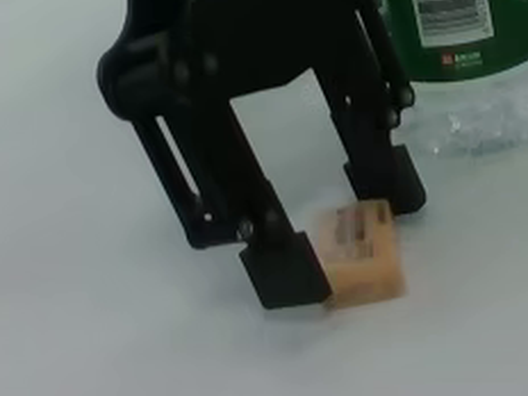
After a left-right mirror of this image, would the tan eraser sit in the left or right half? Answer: left
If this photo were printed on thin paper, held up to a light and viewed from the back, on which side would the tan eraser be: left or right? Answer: left
